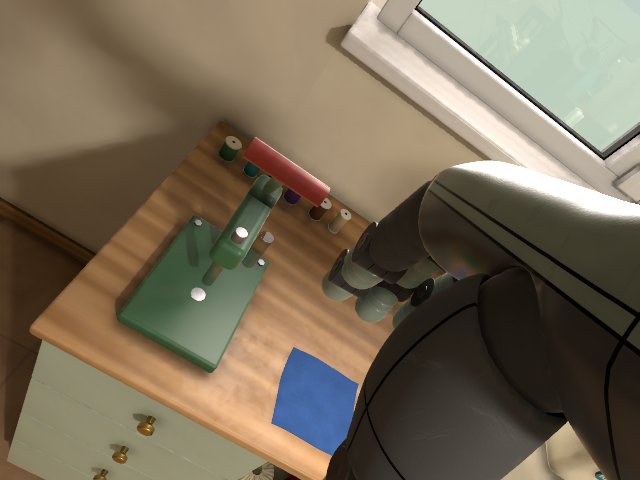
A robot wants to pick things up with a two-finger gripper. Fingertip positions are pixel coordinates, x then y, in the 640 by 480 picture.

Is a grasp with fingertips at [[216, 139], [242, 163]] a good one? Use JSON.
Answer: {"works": true}

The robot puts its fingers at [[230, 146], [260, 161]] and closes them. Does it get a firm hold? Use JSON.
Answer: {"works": false, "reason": "finger_hits_object"}

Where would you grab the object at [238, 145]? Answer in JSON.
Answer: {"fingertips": [[215, 145], [239, 159]]}

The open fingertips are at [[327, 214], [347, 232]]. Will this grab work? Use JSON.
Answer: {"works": true}

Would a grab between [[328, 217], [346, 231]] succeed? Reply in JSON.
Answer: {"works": true}

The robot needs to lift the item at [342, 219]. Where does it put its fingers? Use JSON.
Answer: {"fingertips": [[330, 215], [346, 229]]}

